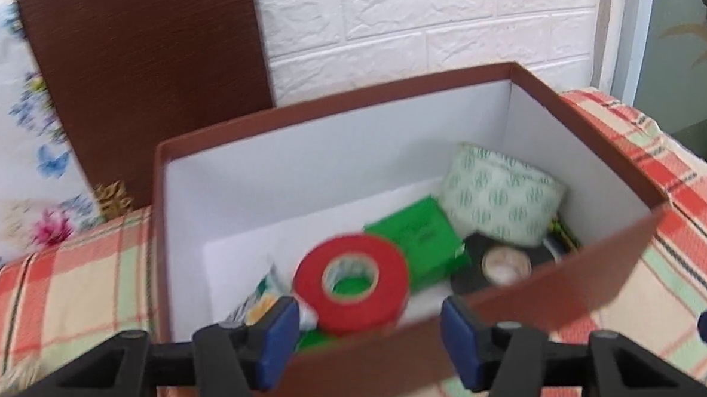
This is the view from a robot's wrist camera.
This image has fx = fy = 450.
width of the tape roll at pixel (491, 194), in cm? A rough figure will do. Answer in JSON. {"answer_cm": 5}
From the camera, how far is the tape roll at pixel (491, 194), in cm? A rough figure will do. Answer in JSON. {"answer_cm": 28}
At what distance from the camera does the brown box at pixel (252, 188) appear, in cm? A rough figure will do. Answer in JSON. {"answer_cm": 33}
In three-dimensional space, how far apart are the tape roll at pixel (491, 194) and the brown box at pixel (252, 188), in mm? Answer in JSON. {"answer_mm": 174}
